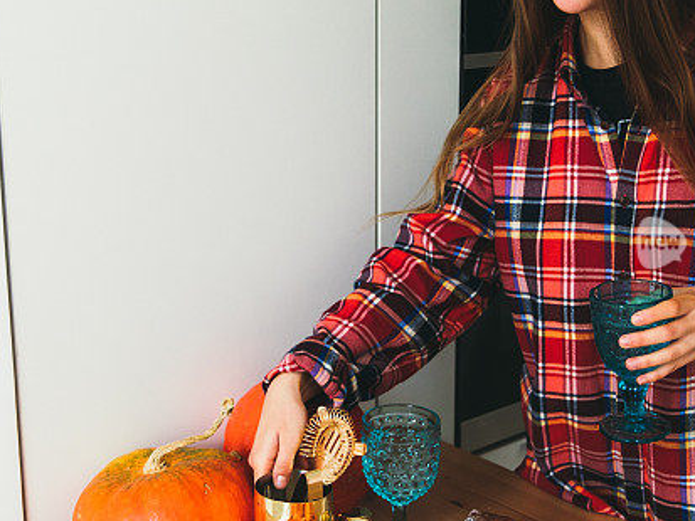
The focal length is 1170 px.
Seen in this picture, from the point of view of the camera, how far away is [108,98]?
1281 mm

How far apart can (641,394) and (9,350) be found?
2.27ft

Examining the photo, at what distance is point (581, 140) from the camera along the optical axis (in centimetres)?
141

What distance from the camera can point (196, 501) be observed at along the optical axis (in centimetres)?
123

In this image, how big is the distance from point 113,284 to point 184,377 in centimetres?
16

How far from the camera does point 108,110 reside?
128 centimetres

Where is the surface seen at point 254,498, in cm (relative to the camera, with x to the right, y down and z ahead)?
(-10, 26, 125)

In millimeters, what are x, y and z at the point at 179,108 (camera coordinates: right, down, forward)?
(-194, -176, 1341)

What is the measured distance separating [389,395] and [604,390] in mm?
341

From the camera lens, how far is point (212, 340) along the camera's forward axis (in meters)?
1.43

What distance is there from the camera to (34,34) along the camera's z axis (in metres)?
1.21

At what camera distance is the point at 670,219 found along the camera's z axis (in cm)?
137

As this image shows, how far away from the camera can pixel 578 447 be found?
147 cm

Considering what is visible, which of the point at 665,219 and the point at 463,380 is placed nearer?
the point at 665,219

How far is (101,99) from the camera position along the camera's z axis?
4.19ft

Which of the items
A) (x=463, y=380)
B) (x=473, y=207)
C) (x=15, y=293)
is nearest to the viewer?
(x=15, y=293)

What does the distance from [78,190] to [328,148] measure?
358mm

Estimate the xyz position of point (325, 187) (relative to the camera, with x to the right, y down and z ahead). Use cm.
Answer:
(-3, -9, 151)

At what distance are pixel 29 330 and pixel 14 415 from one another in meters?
0.10

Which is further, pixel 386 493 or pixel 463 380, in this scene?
pixel 463 380

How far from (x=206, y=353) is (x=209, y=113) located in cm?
29

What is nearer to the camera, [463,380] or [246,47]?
[246,47]

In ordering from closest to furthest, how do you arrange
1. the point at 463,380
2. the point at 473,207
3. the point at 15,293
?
the point at 15,293 < the point at 473,207 < the point at 463,380
